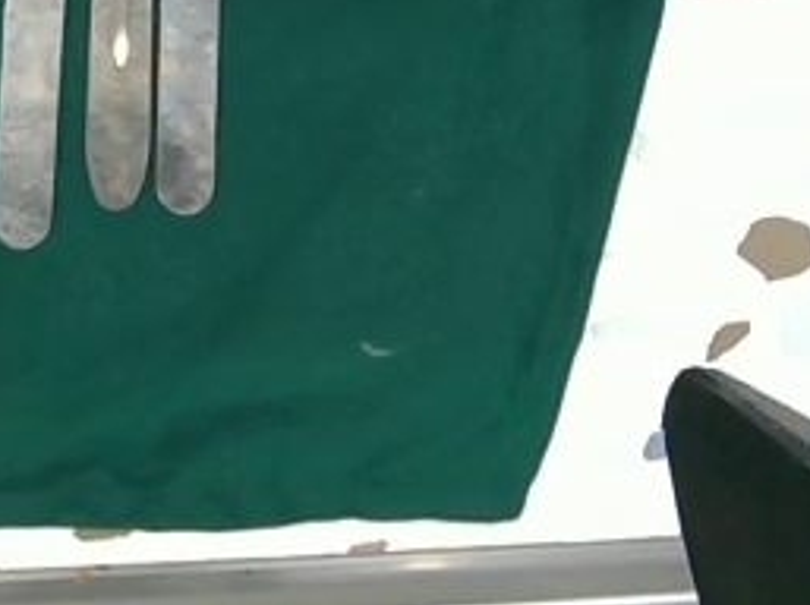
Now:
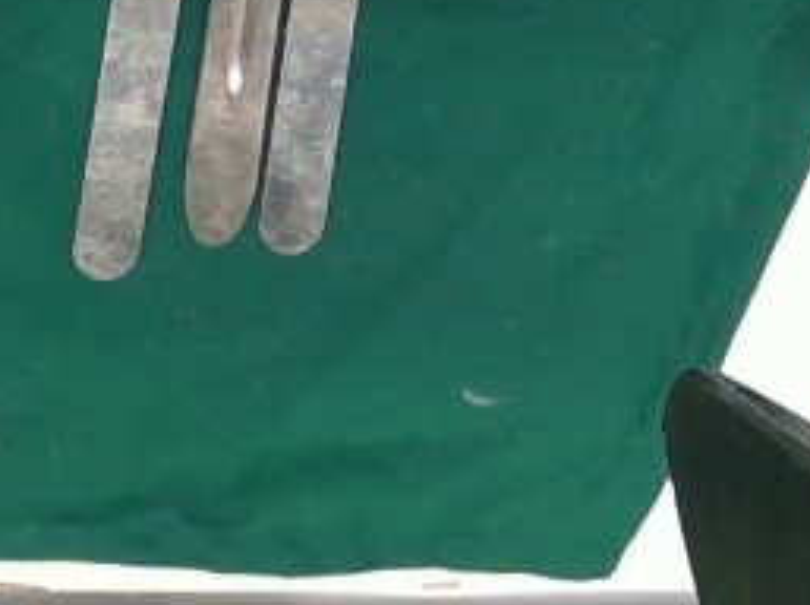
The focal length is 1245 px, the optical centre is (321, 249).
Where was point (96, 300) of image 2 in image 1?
[16, 268]
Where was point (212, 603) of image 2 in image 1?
[155, 575]
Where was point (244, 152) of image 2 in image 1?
[135, 119]
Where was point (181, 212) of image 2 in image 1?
[85, 179]
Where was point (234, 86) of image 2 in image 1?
[120, 58]
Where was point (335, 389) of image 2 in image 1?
[242, 345]
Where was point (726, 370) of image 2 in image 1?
[602, 311]
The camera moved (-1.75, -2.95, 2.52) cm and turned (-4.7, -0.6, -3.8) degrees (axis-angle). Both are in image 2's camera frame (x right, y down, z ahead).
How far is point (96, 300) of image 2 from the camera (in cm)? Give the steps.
In image 1: (16, 268)
Lens distortion: small
Without the rotation = (16, 268) rotated by (4.7, 0.6, 3.8) degrees = (32, 146)
Parallax in y = 146 - 300 = -154 px
Pixels from centre = 146 - 249 = -103 px
Depth = (focal length * move down - pixels from centre * move ahead) / parallax = (1245 * (-2.95) - (-103) * 2.52) / (-154) = (-3672.75 - (-259.56)) / (-154) = -3413.19 / (-154) = 22.2 cm
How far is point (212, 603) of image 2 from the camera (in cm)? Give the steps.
In image 1: (155, 575)
Lens distortion: small
Without the rotation = (155, 575) rotated by (4.7, 0.6, 3.8) degrees = (154, 457)
Parallax in y = 457 - 603 = -146 px
Pixels from centre = 457 - 249 = 208 px
Depth = (focal length * move down - pixels from centre * move ahead) / parallax = (1245 * (-2.95) - 208 * 2.52) / (-146) = (-3672.75 - 524.16) / (-146) = -4196.91 / (-146) = 28.7 cm
